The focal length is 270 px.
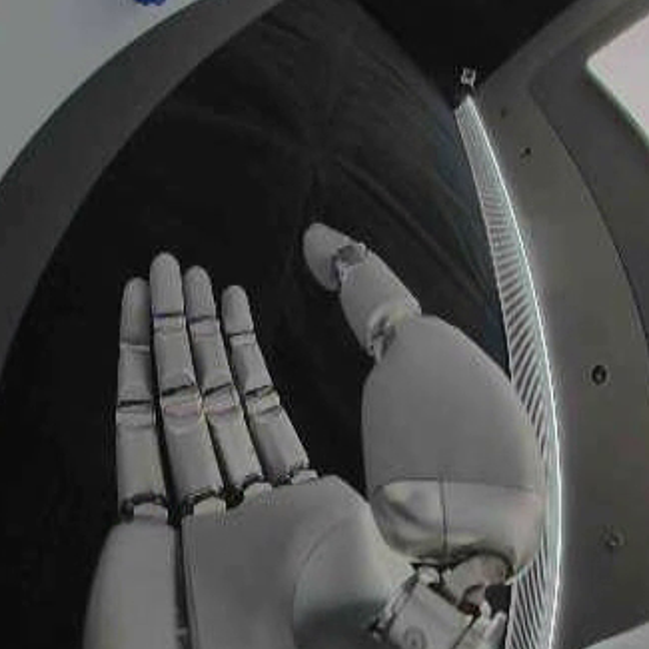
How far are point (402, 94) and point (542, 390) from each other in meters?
1.690

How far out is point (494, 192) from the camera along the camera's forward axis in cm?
175.5

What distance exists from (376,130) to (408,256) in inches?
22.04

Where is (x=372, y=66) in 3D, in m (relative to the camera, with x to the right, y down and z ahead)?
(0.309, -1.316, 1.404)

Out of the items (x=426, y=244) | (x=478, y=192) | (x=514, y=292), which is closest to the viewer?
(x=426, y=244)

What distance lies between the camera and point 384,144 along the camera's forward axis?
3.782 feet

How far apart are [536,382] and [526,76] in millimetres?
2044

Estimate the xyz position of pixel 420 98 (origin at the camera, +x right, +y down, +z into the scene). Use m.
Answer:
(0.747, -1.401, 1.736)

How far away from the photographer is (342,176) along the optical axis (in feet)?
2.960

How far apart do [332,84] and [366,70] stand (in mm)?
471

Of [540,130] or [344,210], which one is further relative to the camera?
[540,130]

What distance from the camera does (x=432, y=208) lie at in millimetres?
1254

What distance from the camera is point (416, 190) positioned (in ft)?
3.933

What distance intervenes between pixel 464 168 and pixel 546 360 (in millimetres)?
1364

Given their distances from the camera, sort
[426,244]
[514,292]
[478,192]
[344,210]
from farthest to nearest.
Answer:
[478,192], [514,292], [426,244], [344,210]

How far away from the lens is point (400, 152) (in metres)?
1.228

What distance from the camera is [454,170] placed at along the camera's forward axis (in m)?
1.665

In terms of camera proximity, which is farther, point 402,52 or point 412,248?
point 402,52

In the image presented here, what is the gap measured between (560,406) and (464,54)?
2.556m

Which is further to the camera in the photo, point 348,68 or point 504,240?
point 504,240

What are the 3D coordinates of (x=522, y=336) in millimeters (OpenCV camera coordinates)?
(1159, 58, 1332)

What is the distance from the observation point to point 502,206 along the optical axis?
1.660 meters

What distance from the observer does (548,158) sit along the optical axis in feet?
4.341
